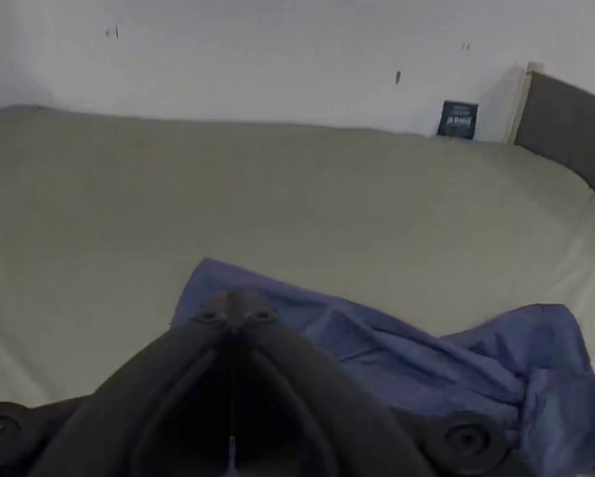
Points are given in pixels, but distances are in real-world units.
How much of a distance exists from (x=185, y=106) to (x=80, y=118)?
1.136 feet

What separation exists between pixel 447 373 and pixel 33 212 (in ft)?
2.178

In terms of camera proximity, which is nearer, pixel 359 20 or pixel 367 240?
pixel 367 240

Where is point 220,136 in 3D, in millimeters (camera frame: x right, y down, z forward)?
(-208, -276, 876)

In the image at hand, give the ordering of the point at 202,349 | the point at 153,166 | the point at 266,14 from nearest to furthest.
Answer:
the point at 202,349
the point at 153,166
the point at 266,14

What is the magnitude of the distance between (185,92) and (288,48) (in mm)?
363

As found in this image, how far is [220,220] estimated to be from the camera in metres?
0.565

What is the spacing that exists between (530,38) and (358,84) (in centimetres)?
82.5

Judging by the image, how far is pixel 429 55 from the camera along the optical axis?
1.034 m

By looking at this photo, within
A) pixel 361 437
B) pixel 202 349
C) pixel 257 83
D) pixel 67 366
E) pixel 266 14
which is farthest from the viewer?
pixel 257 83

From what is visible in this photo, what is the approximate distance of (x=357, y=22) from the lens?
36.53 inches

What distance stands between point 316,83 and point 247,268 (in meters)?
0.780

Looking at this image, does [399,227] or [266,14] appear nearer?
[399,227]

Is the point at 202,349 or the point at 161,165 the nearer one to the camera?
the point at 202,349

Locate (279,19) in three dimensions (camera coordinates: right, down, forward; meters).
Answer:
(-0.036, -0.658, 0.884)

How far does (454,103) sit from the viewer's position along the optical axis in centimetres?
116.3

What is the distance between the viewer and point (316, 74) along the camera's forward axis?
1.013 metres

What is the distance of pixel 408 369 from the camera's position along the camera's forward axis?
0.390m

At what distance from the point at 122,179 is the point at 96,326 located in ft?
1.199

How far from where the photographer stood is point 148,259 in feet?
1.504

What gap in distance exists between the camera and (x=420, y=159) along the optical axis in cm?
92.8

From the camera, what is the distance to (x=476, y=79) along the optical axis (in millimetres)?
1118

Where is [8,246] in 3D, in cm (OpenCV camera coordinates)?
(-43.3, 4.0, 39.6)
